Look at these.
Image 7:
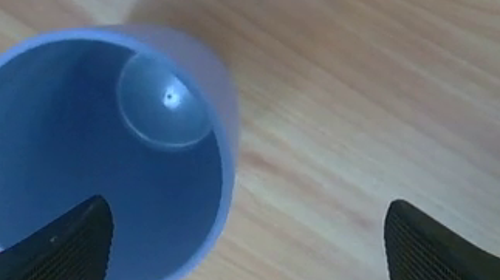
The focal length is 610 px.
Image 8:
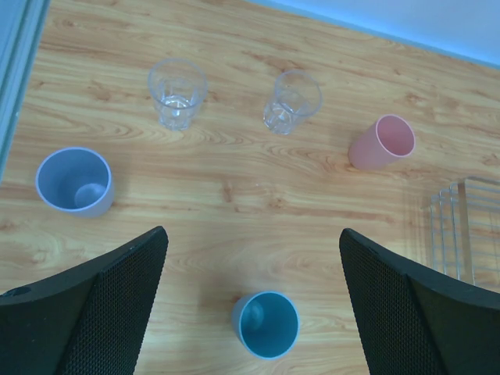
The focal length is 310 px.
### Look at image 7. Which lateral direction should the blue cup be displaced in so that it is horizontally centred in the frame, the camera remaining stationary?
right

